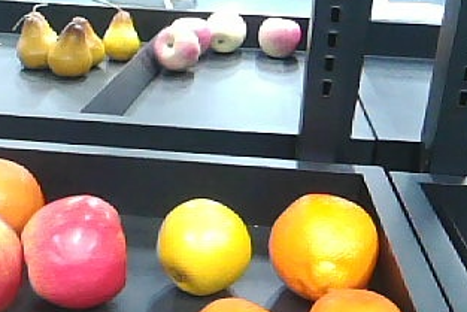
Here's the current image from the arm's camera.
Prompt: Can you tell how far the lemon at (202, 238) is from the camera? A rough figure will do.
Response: 62 cm

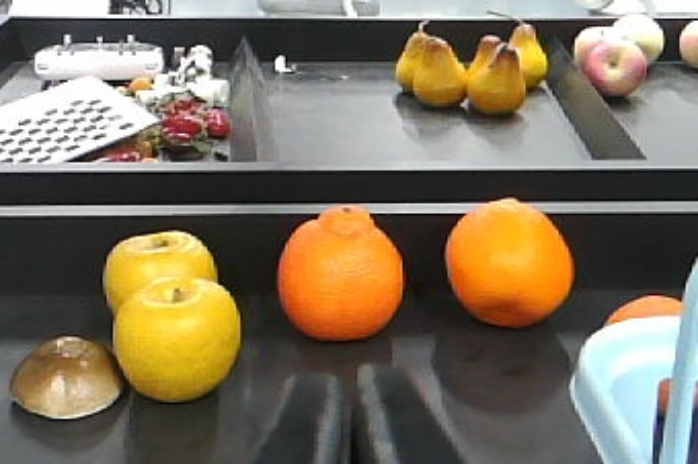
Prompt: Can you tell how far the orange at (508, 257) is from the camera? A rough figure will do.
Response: 72 cm

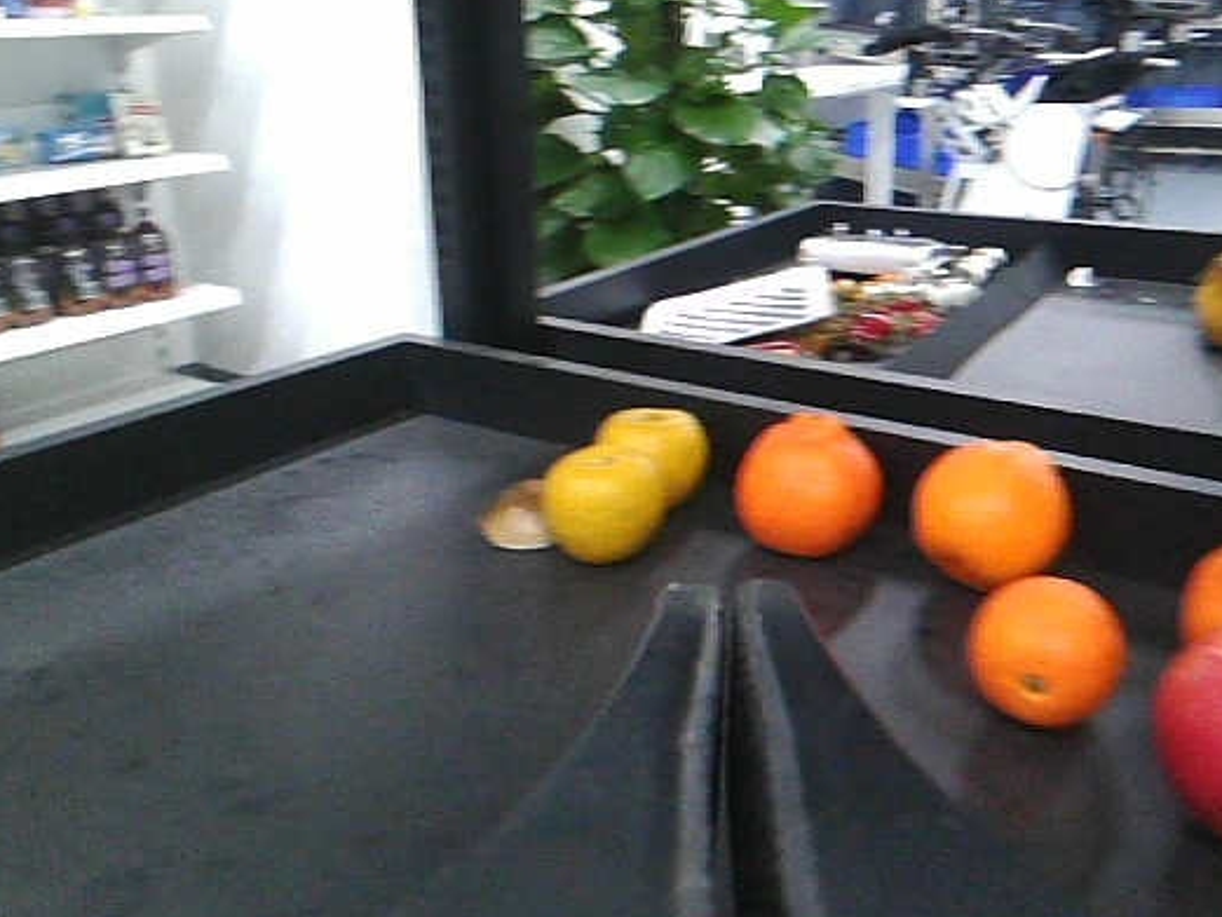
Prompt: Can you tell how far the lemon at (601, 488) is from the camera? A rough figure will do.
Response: 75 cm

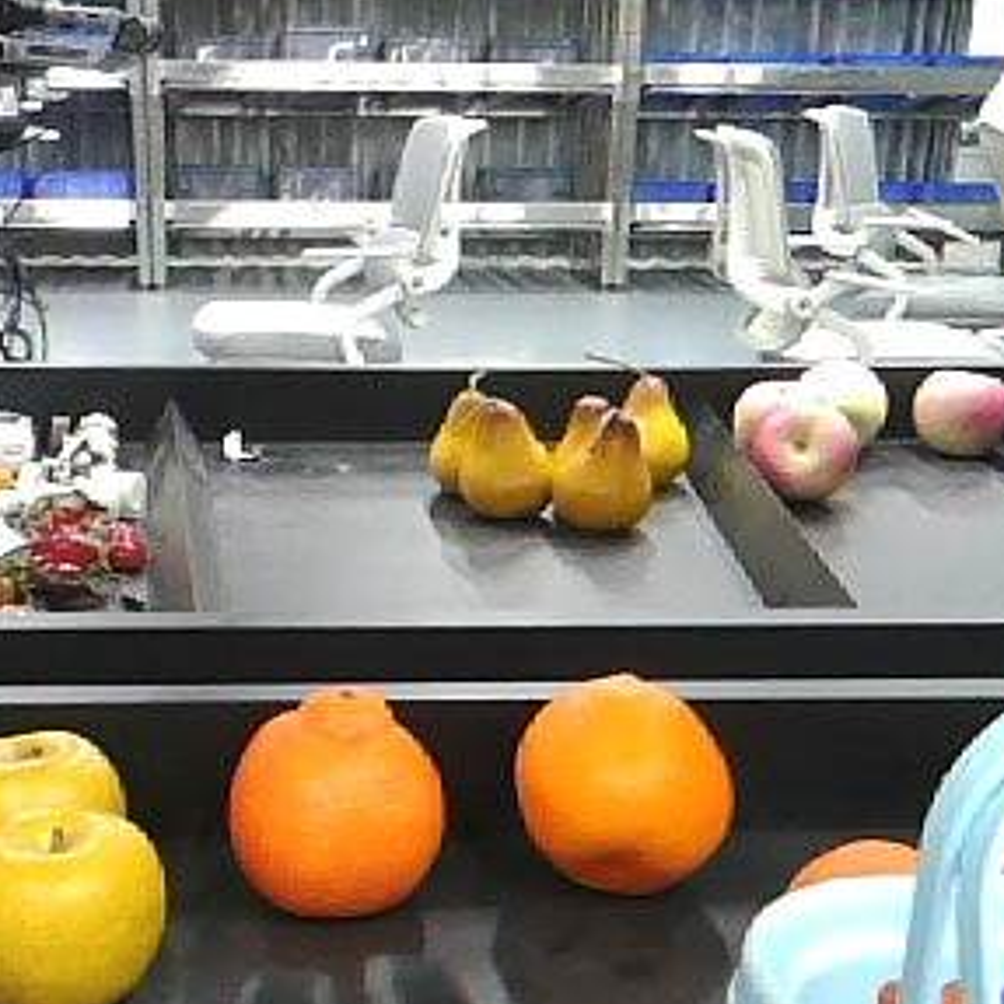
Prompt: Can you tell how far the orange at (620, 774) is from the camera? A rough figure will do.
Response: 72 cm

